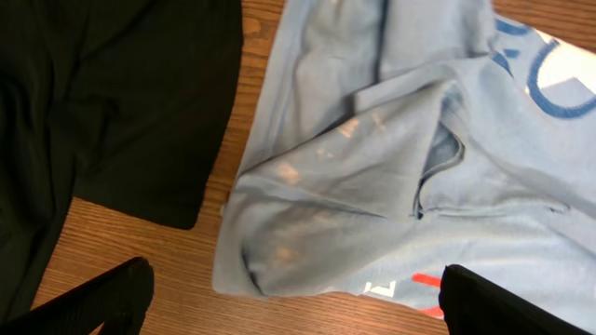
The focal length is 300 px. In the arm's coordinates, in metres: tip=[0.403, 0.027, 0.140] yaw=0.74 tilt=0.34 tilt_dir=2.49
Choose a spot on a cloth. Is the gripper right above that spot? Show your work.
Cloth: pixel (419, 159)
Going straight down, the gripper lands at: (309, 190)
Gap right in the picture ≈ 0.078 m
Gap up in the picture ≈ 0.026 m
Picture right, in the arm's axes = (cos(yaw), sin(yaw)) = (cos(0.74), sin(0.74)) = (0.738, 0.674)
Picture up, in the arm's axes = (-sin(yaw), cos(yaw)) = (-0.674, 0.738)
Move = gap right · picture right + gap up · picture up = 0.078 · (0.738, 0.674) + 0.026 · (-0.674, 0.738) = (0.040, 0.072) m
Goal = tip + move = (0.403, 0.027) + (0.040, 0.072) = (0.443, 0.099) m
Length of the move = √(0.040² + 0.072²) = 0.082 m
Lined up (within 0.02 m)? 0.082 ≥ 0.02, so no
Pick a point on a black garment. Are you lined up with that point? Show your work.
Black garment: pixel (121, 66)
Going straight down, the gripper lands at: (309, 190)
Gap right in the picture ≈ -0.144 m
Gap up in the picture ≈ 0.093 m
Picture right, in the arm's axes = (cos(yaw), sin(yaw)) = (cos(0.74), sin(0.74)) = (0.738, 0.674)
Picture up, in the arm's axes = (-sin(yaw), cos(yaw)) = (-0.674, 0.738)
Move = gap right · picture right + gap up · picture up = -0.144 · (0.738, 0.674) + 0.093 · (-0.674, 0.738) = (-0.169, -0.028) m
Goal = tip + move = (0.403, 0.027) + (-0.169, -0.028) = (0.234, -0.001) m
Length of the move = √((-0.169)² + (-0.028)²) = 0.171 m
Lined up (within 0.02 m)? 0.171 ≥ 0.02, so no
